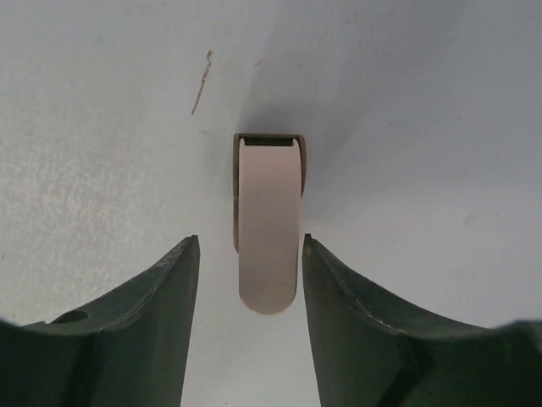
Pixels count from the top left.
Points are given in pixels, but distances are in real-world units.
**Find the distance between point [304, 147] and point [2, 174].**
5.2 inches

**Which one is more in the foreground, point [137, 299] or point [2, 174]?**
Point [137, 299]

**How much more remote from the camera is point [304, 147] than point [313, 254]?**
1.3 inches

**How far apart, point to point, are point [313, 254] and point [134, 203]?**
3.5 inches

